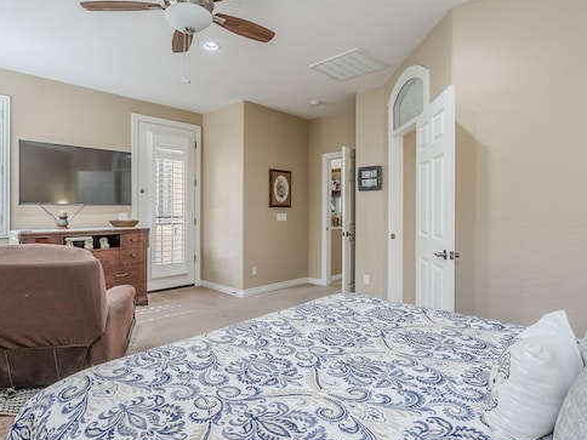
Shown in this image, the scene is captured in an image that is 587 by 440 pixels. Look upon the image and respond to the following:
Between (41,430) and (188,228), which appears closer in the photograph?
(41,430)

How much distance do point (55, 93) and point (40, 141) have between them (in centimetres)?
62

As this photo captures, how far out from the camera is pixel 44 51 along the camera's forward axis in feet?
9.61

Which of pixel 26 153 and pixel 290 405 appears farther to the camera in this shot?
pixel 26 153

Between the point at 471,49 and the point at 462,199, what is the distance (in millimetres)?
1077

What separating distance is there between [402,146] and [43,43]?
370cm

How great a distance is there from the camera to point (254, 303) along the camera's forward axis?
14.2 ft

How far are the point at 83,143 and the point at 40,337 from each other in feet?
9.73

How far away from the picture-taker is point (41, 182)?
3552mm

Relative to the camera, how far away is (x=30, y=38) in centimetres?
267

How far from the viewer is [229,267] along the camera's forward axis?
15.7 feet

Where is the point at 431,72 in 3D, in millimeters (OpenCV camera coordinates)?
(1156, -1261, 2847)

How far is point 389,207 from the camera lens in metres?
3.84

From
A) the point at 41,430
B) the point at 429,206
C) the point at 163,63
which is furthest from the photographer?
the point at 163,63

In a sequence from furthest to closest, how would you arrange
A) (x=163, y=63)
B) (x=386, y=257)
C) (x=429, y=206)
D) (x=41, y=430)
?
(x=386, y=257) → (x=163, y=63) → (x=429, y=206) → (x=41, y=430)

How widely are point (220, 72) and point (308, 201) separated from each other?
2.72 meters

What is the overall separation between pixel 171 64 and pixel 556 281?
3.67 m

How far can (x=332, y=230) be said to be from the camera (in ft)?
19.2

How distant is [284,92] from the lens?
424 cm

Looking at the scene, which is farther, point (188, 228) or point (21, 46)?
point (188, 228)

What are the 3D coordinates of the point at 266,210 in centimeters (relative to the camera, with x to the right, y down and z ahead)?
(-43, -15, 494)

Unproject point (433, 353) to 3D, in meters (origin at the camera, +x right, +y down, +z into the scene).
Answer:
(0.54, 0.52, 1.36)

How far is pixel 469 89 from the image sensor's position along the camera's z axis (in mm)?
2436
